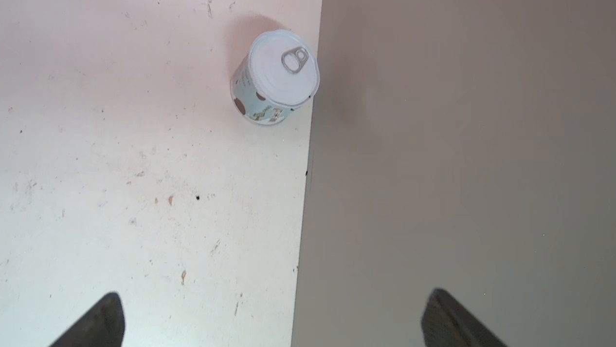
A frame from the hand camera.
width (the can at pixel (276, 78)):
9 cm.
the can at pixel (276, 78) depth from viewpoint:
31 cm.
